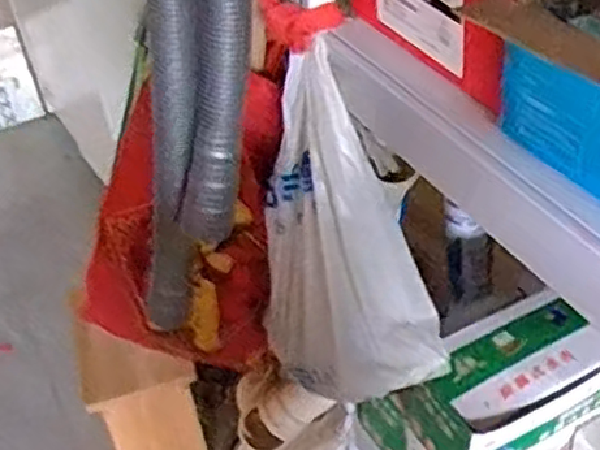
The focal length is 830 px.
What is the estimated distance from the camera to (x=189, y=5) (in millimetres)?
530

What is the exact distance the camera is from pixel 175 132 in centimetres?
59.6

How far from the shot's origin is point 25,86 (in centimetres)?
261.9

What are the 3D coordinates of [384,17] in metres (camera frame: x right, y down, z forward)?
(0.061, -0.151, 0.599)

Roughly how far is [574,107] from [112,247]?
52.0 cm

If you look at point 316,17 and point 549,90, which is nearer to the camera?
point 549,90

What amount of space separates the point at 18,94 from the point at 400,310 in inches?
85.56

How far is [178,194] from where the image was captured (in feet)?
2.02

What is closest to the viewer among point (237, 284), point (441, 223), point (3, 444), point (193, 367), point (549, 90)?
point (549, 90)

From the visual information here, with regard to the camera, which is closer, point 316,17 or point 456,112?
point 456,112

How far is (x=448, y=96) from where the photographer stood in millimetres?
538

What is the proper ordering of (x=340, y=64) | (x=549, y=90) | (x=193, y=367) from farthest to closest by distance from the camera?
(x=193, y=367) > (x=340, y=64) > (x=549, y=90)

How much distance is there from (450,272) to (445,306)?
4.3 cm

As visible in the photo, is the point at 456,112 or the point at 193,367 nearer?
the point at 456,112

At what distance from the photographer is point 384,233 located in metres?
0.68

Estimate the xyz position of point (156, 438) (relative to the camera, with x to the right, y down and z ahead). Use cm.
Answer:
(-25.4, 38.0, 148.0)

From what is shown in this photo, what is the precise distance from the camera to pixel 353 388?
68.8 cm

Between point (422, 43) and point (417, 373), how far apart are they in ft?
0.90

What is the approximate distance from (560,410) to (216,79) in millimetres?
402

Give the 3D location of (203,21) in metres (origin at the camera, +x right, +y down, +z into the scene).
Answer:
(-0.062, -0.132, 0.538)

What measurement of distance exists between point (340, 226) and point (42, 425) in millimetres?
1227

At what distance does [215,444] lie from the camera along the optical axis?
153.1cm

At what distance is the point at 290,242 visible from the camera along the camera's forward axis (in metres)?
0.69
